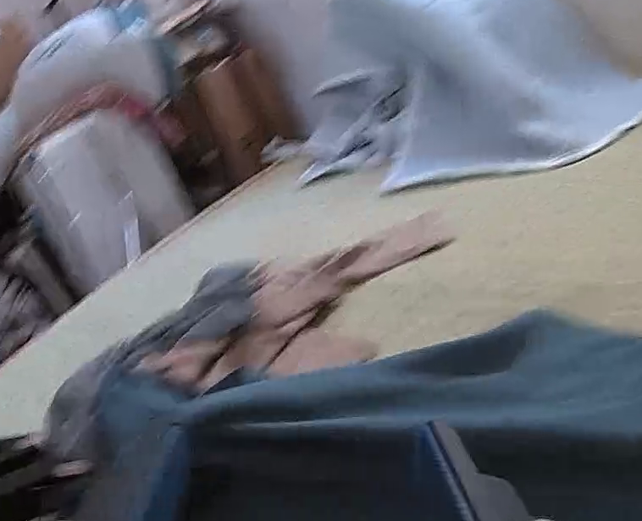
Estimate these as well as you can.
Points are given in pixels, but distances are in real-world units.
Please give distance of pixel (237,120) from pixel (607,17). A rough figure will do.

roughly 112 cm

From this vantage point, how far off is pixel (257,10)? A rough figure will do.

roughly 146 cm

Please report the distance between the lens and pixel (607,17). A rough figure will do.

roughly 96 cm

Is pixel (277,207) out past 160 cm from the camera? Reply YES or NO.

NO

